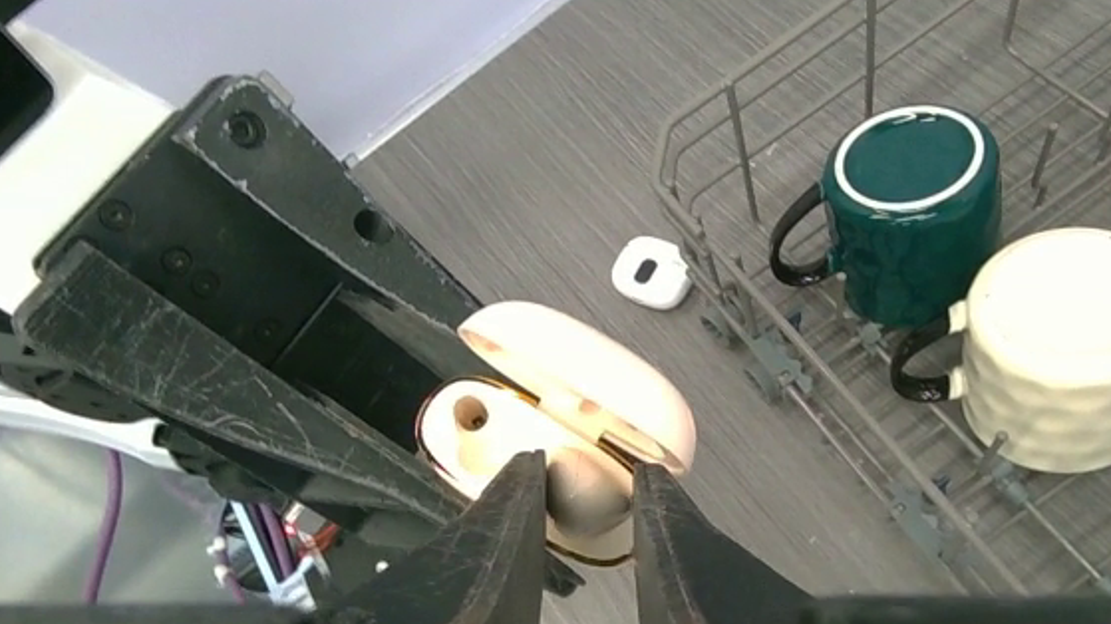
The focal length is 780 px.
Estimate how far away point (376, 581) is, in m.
0.086
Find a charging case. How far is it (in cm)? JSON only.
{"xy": [587, 398], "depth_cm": 14.5}
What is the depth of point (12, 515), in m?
0.609
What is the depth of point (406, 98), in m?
0.721
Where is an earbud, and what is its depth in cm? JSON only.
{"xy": [587, 503], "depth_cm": 15.0}
